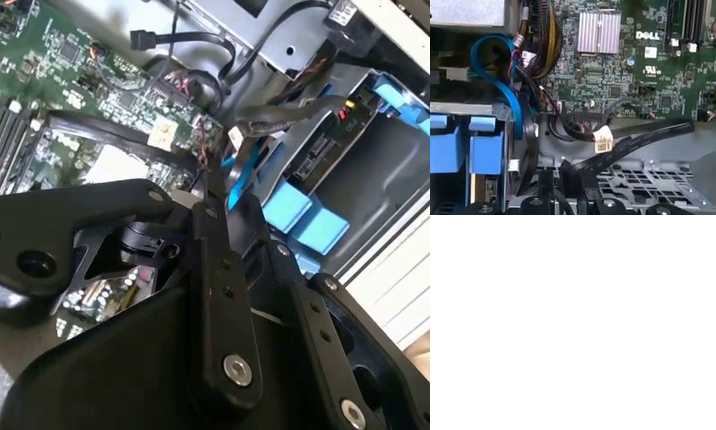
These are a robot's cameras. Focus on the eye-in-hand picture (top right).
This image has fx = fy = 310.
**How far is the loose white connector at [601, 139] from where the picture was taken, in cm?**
Roughly 23.1 centimetres from the viewpoint.

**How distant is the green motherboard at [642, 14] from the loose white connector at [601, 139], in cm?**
I'd say 17.0 centimetres.

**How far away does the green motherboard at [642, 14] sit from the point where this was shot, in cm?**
It's roughly 33.6 centimetres from the lens.

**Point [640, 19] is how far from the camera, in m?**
About 0.336 metres from the camera.

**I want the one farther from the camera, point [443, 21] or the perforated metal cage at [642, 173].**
The perforated metal cage at [642, 173] is the more distant one.

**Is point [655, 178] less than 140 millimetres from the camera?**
no

